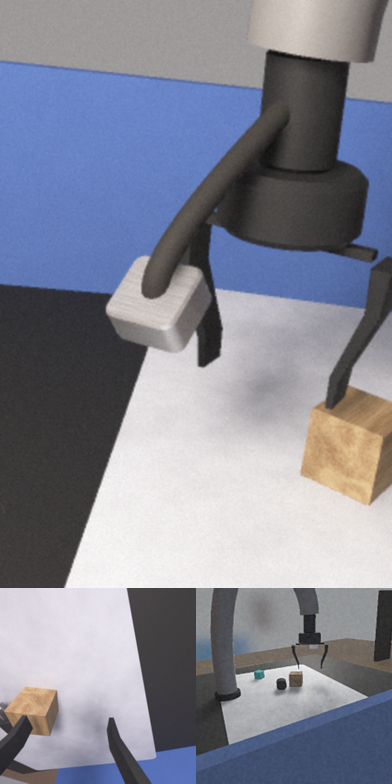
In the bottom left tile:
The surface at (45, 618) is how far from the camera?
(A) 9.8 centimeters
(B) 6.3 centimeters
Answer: A
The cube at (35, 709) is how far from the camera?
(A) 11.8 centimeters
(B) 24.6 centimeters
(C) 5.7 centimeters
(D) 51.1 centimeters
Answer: A
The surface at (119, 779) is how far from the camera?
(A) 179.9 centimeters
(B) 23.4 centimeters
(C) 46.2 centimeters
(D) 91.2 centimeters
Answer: C
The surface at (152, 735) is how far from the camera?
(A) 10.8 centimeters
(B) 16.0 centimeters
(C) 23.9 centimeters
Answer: C
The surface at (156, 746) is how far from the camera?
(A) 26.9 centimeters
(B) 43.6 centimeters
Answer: A
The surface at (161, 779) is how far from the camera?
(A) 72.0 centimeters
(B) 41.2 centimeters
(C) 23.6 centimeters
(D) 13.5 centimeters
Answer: B
